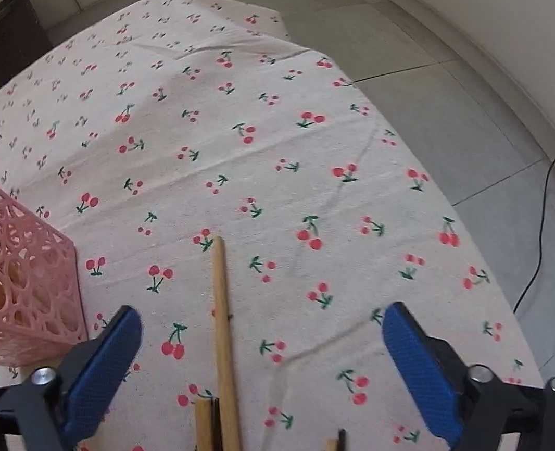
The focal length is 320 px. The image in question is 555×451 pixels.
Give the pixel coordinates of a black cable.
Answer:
(543, 215)

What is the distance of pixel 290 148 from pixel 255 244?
0.062 meters

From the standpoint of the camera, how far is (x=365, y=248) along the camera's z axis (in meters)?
0.156

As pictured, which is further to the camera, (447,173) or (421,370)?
(447,173)

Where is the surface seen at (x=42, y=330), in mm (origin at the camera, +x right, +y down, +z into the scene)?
(-105, 48, 111)

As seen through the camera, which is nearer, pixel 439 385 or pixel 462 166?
pixel 439 385

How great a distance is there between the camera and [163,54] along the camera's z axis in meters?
0.226

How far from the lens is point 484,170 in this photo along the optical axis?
1.523ft

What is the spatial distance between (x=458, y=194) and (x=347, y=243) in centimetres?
39.1

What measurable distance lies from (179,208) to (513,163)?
579 mm

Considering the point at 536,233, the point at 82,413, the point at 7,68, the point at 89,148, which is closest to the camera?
the point at 82,413

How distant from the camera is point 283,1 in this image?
722mm

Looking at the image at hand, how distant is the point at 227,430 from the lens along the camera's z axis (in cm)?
12.2

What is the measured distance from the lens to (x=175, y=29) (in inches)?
9.64

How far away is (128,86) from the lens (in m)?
0.213

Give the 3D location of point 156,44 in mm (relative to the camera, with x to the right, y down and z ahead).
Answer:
(-105, -160, 237)

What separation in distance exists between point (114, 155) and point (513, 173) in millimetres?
599

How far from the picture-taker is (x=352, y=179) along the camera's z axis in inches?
6.80
